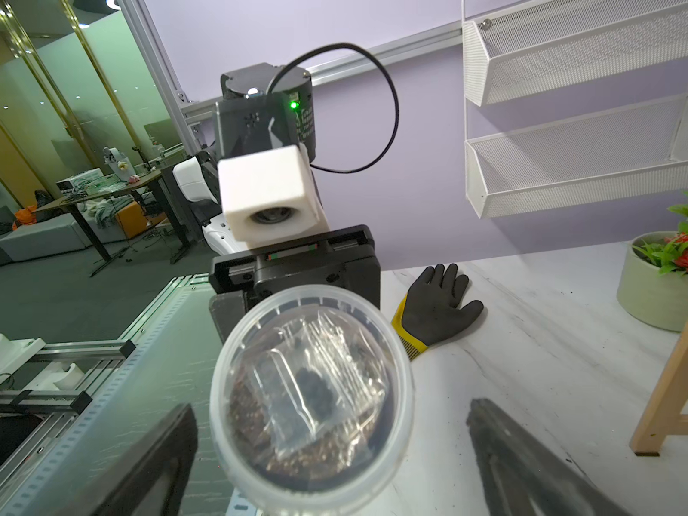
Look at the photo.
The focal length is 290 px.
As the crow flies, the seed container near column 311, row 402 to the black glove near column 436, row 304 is 0.460m.
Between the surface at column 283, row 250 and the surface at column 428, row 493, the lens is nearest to the surface at column 283, row 250.
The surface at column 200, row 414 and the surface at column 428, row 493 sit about 0.360m from each other.
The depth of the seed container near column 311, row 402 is 0.098m.
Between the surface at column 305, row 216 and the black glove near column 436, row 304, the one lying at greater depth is the black glove near column 436, row 304.
